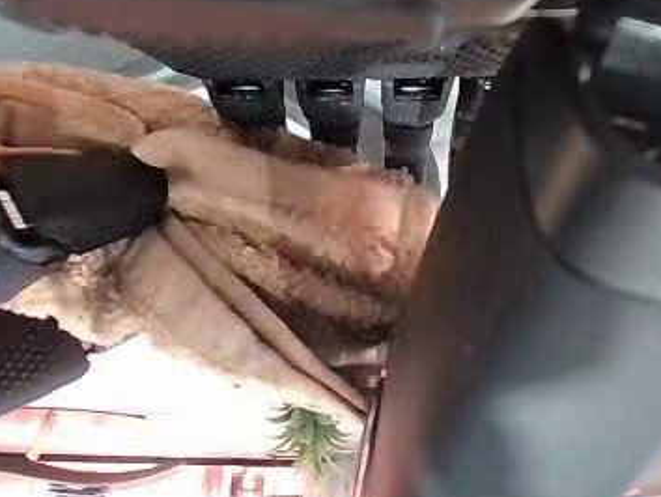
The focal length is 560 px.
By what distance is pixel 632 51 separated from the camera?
53 millimetres

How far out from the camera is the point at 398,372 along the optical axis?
0.289 feet

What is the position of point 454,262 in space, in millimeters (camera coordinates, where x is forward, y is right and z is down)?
(73, 16, 2)

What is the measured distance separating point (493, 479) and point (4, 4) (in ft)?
0.27

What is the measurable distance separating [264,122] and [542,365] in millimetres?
83

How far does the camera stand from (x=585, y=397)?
6.5 centimetres

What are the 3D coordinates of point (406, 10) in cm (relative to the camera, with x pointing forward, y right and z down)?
(6.3, 0.9, -2.7)

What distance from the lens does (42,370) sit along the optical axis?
0.22 metres

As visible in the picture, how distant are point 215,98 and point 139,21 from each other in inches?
1.79

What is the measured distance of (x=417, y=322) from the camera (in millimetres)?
82

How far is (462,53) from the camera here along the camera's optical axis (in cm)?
8.4

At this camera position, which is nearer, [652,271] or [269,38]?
[652,271]

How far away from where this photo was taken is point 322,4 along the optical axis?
0.208 feet

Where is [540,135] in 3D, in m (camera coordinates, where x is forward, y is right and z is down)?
(0.059, 0.023, -0.012)

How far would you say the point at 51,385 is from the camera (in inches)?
8.84

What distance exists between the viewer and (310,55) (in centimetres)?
9.2

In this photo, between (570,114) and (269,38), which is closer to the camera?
(570,114)

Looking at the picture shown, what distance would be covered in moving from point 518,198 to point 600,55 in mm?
17

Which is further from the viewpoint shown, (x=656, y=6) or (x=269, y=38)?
(x=269, y=38)

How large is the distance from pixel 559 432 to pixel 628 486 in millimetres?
17

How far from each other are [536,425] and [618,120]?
37mm
